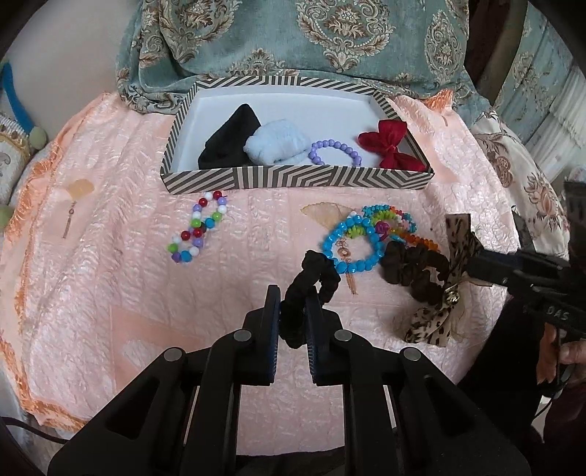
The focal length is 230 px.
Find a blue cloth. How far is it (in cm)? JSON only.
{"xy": [278, 143], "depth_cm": 22.2}
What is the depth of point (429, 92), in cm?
40.3
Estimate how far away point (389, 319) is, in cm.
18.5
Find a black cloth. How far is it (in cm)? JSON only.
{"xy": [234, 139], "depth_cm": 21.6}
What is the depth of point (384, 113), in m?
0.329
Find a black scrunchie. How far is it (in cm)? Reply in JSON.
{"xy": [315, 275], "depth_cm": 11.5}
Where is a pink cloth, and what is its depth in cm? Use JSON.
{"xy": [110, 293], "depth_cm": 15.5}
